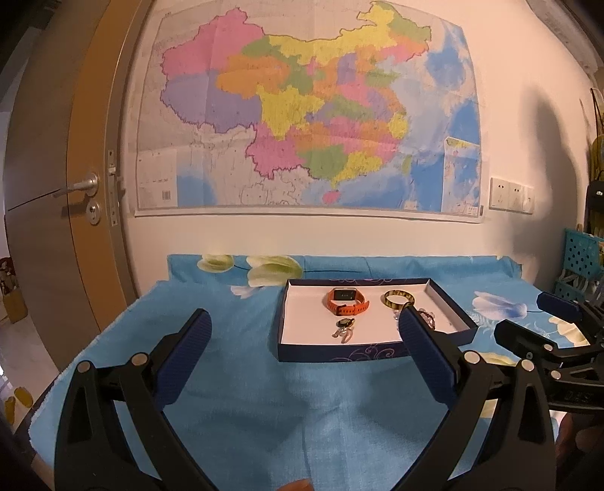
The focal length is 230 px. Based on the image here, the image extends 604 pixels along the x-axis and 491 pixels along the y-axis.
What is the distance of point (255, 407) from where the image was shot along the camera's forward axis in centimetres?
19.5

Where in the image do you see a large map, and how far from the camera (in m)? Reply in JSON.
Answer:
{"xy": [310, 113], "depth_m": 0.435}

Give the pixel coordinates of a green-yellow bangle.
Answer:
[399,299]

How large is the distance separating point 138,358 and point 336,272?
0.464m

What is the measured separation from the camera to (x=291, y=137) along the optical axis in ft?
1.480

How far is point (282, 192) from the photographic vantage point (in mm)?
485

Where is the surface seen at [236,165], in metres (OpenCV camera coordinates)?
(-0.147, -0.168, 0.468)

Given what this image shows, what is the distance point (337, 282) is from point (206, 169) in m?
0.372

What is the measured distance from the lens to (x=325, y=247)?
516 mm

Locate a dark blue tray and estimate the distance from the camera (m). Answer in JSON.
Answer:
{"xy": [340, 354], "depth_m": 0.262}

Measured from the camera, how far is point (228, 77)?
1.340 ft

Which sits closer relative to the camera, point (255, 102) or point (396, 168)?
point (255, 102)

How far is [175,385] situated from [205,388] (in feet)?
0.629

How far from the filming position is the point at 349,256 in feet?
1.709

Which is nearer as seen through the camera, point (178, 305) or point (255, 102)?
point (178, 305)

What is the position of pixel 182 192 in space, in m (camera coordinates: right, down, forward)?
(-0.285, -0.119, 0.482)

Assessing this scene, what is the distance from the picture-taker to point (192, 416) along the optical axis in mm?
168

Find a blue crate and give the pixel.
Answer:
[581, 261]

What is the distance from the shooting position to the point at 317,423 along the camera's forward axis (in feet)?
0.587

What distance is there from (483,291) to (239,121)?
675 millimetres

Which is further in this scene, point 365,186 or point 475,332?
point 365,186

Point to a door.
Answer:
(57, 189)

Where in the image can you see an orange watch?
[345,301]
